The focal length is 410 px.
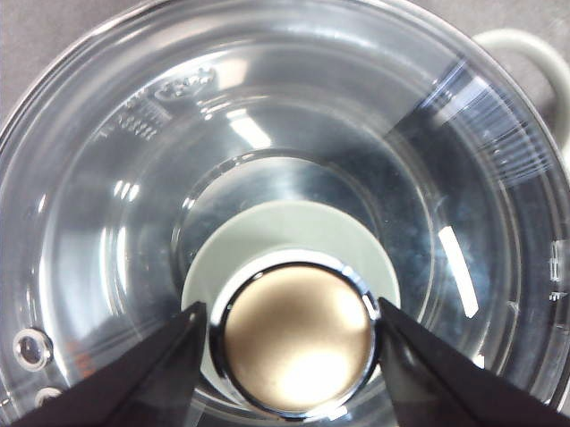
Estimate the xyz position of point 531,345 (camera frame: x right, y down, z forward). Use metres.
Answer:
(0.107, 0.057, 0.174)

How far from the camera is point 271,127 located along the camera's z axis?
0.243 m

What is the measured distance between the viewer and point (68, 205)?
0.600 feet

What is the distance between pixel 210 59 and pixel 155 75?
0.080 ft

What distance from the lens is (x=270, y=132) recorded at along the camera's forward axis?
0.245 m

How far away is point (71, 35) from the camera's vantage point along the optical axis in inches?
11.52

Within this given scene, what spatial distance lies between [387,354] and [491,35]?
5.66 inches

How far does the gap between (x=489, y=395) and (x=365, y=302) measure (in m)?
0.039

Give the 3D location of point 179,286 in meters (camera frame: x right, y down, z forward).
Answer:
(-0.067, 0.046, 0.260)

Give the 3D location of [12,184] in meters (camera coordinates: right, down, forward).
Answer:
(-0.105, -0.011, 0.160)

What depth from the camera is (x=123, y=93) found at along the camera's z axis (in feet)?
0.570

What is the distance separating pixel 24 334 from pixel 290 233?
4.96 inches

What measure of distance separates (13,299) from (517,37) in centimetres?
23.6

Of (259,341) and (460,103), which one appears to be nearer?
(259,341)

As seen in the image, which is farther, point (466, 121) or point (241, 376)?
point (466, 121)

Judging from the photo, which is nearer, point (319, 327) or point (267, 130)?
point (319, 327)

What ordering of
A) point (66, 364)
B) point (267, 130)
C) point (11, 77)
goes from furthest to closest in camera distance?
point (11, 77) > point (267, 130) > point (66, 364)

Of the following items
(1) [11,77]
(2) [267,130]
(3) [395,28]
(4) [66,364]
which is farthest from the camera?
(1) [11,77]

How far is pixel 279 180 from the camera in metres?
0.260

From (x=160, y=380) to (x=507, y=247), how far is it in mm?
161

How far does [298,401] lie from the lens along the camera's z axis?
4.22 inches

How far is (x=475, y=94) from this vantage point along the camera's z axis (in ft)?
0.541

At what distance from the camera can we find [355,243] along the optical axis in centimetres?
13.1
